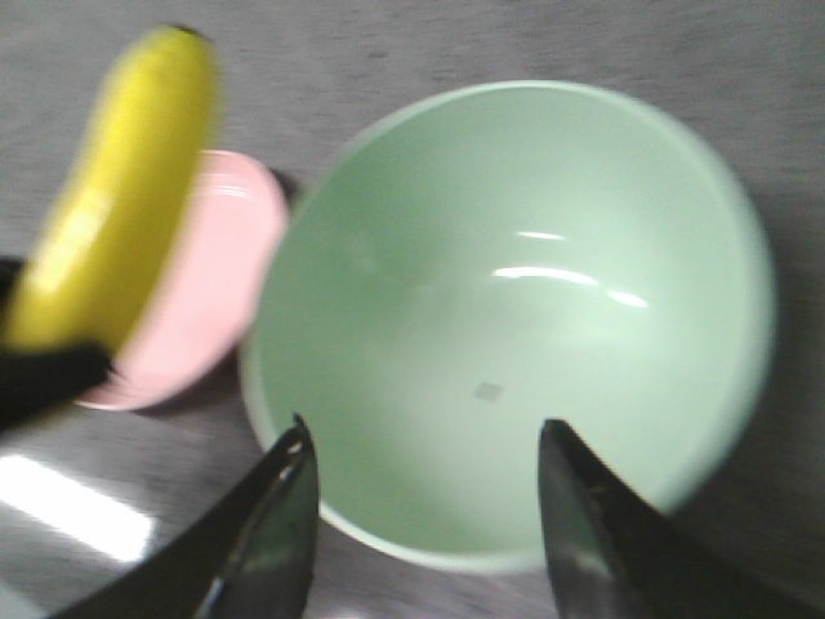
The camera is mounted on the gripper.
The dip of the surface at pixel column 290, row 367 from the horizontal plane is 67 deg.
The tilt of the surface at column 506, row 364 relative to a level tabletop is 2 deg.
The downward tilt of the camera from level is 52 deg.
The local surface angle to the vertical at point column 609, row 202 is 24 deg.
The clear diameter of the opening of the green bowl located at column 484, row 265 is 18.7 cm.
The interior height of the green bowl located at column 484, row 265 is 8.4 cm.
